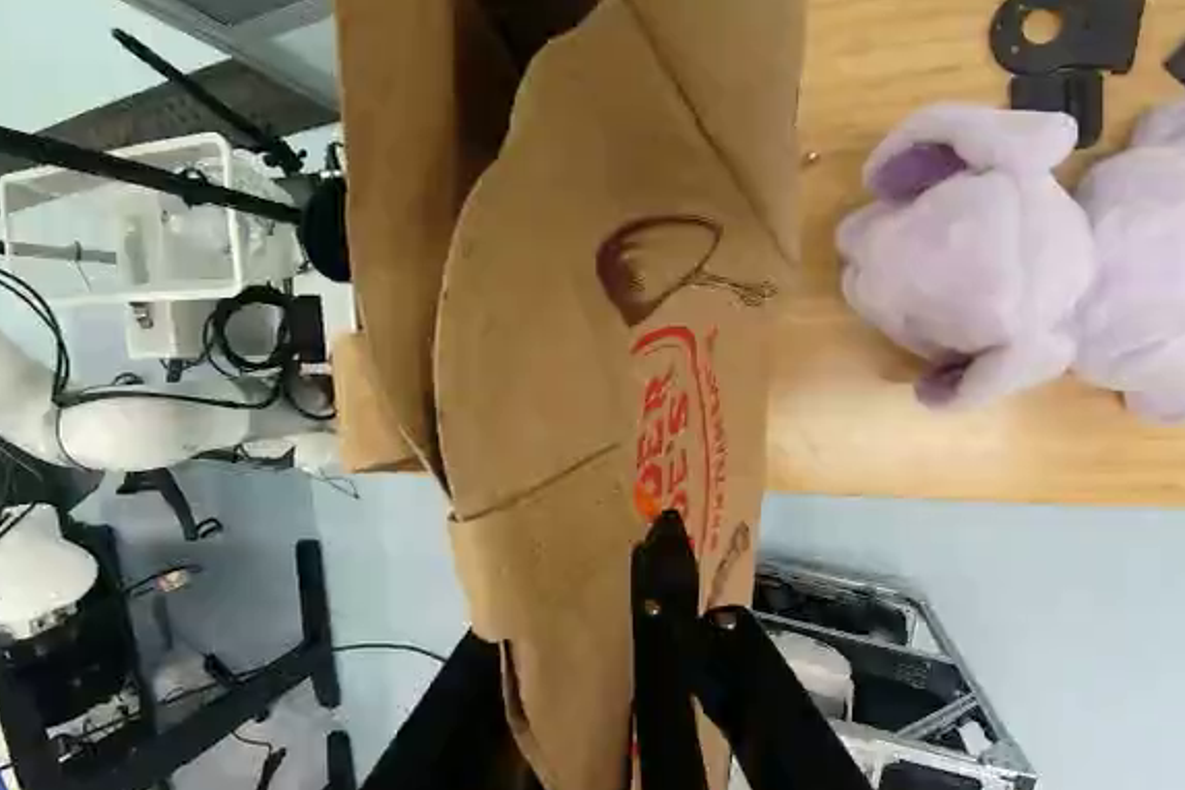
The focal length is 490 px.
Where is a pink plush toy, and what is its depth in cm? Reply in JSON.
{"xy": [970, 251], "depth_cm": 28.1}
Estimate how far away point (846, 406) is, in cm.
48.1
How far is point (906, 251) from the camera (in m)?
0.308
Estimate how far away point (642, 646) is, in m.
0.116
